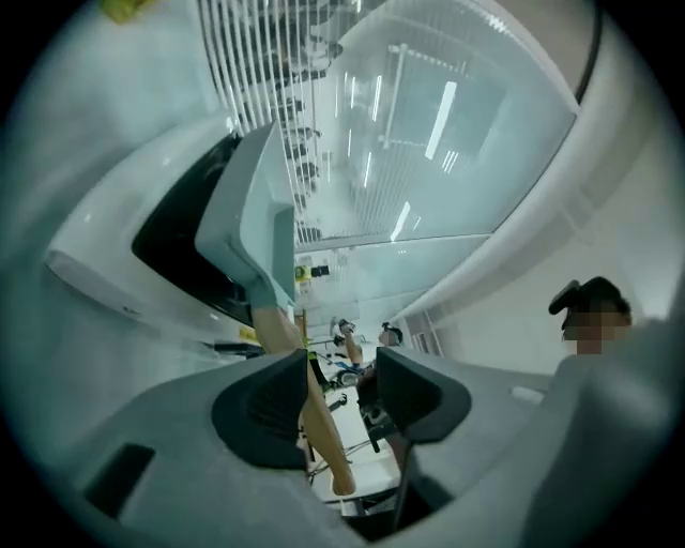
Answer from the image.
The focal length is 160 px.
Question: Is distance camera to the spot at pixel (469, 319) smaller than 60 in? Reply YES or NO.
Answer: NO

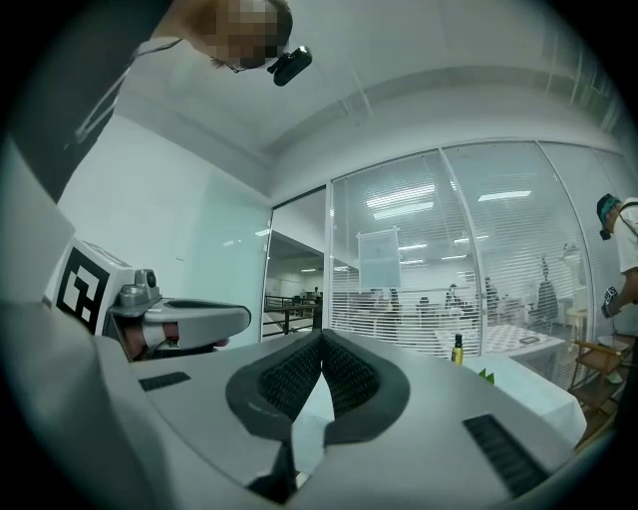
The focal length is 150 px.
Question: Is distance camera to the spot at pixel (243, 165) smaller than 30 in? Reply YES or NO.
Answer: NO

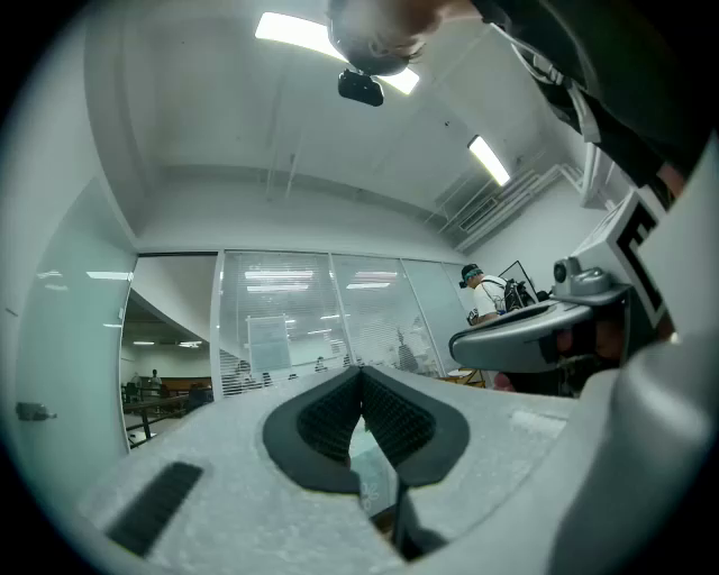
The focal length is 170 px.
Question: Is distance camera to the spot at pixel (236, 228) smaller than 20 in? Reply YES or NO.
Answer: NO

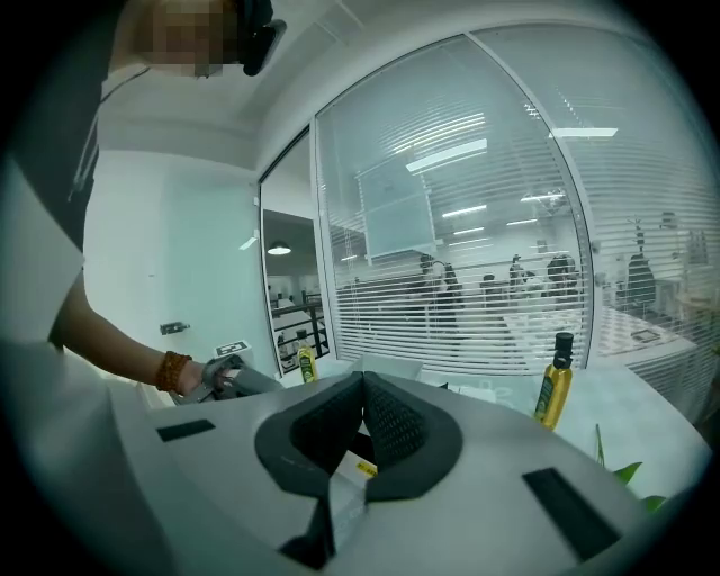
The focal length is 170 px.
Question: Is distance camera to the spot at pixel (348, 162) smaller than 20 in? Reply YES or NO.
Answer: NO

